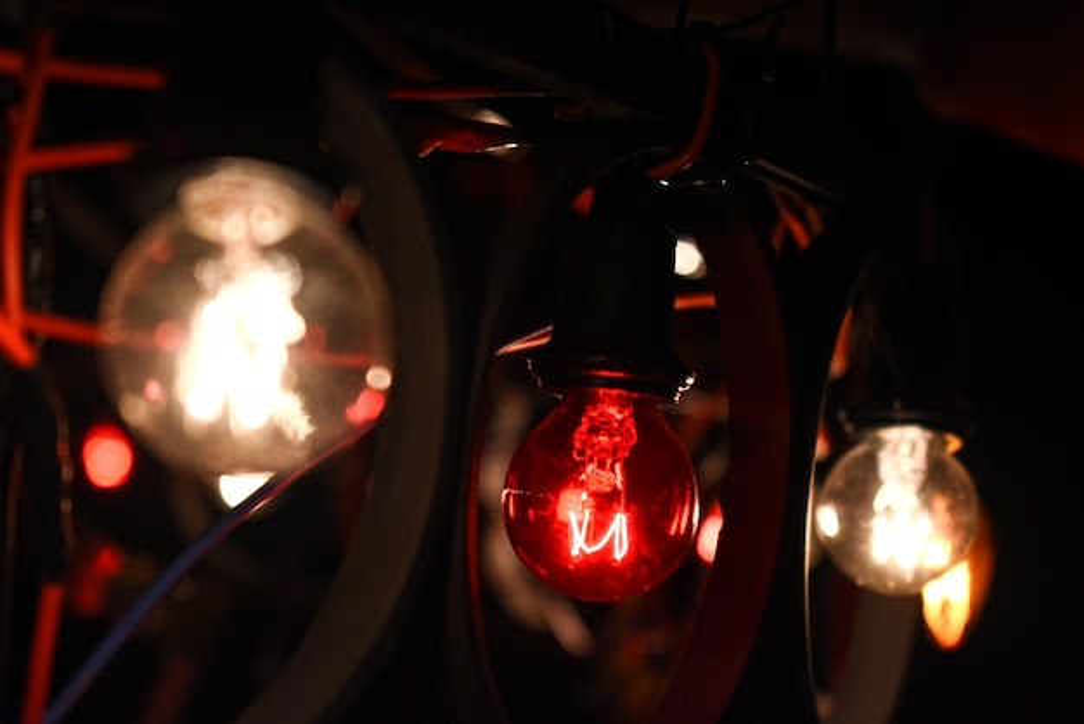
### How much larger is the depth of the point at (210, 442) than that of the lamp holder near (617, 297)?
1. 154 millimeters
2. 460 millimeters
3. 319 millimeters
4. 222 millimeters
1.

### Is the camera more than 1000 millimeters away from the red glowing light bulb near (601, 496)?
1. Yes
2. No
2.

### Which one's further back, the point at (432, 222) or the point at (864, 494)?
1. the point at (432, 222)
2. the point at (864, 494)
2.

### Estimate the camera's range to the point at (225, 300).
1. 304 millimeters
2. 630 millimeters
2.

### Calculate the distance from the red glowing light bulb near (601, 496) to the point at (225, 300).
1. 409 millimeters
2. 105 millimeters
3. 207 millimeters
3.

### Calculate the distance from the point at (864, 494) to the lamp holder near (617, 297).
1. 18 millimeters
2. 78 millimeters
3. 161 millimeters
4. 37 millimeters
3.

